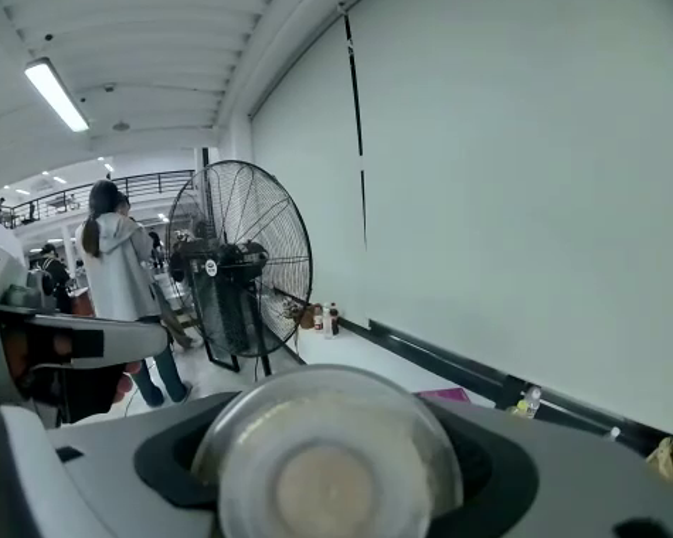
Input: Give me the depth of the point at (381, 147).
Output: 95.6 cm
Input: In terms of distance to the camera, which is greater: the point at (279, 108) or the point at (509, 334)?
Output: the point at (279, 108)
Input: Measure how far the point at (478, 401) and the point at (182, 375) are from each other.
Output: 217.6 cm
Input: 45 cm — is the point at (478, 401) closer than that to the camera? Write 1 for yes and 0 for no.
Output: 0
